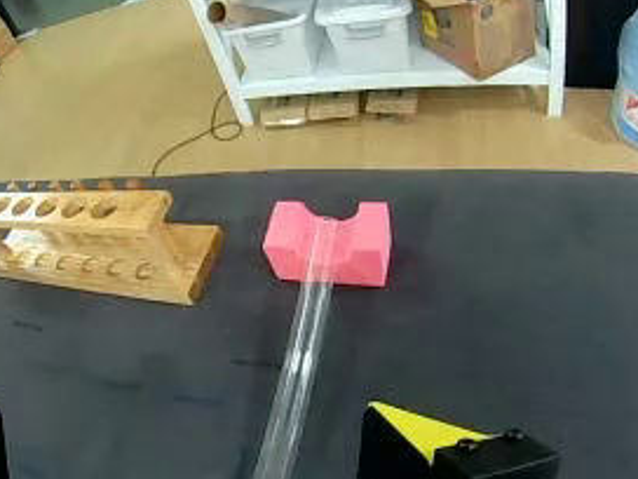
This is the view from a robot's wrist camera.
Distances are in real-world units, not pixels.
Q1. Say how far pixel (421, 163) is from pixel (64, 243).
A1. Taking depth into account, pixel (421, 163) and pixel (64, 243) are 1.24 meters apart.

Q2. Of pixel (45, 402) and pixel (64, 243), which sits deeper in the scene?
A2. Between pixel (64, 243) and pixel (45, 402), the one that lies farther from the camera is pixel (64, 243).

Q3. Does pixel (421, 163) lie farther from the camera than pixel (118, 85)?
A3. Nope.

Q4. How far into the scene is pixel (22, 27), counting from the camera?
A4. The camera is separated from pixel (22, 27) by 3.53 meters.

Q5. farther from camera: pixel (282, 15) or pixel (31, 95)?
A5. Of pixel (282, 15) and pixel (31, 95), the camera is farther from pixel (31, 95).

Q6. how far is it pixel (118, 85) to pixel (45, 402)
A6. The distance from pixel (118, 85) to pixel (45, 402) is 2.38 meters.

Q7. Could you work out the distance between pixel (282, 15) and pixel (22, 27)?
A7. Pixel (282, 15) and pixel (22, 27) sit about 3.38 meters from each other.

